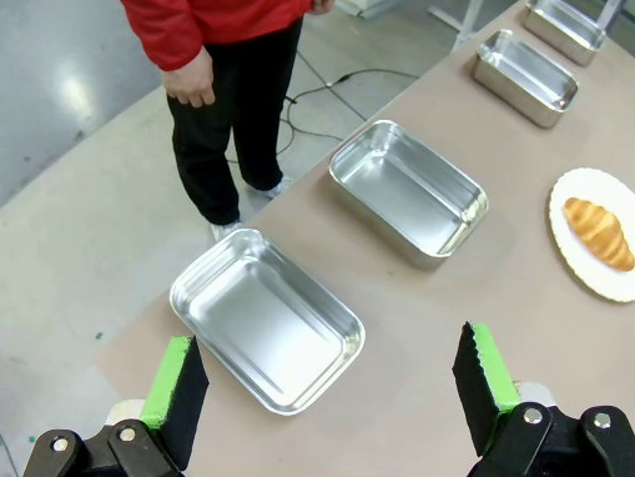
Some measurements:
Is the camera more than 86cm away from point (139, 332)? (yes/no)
no
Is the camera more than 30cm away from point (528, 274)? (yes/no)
yes
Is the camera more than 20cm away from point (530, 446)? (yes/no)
no
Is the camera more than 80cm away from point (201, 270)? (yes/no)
no
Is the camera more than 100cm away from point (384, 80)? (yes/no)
yes
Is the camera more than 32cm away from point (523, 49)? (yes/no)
yes
